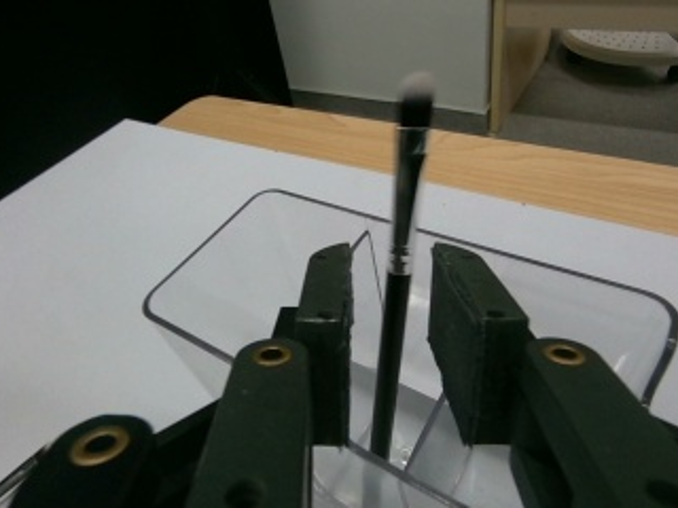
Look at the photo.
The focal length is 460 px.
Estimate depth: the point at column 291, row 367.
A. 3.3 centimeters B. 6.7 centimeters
B
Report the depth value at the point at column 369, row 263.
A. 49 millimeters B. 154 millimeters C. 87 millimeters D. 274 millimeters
B
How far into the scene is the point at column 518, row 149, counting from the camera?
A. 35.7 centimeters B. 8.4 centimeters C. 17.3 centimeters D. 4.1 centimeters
A
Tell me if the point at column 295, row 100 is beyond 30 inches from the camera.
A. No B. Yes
B
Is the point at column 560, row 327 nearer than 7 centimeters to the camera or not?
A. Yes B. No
B
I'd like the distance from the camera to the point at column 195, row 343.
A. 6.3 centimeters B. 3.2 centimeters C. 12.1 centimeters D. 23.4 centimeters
C
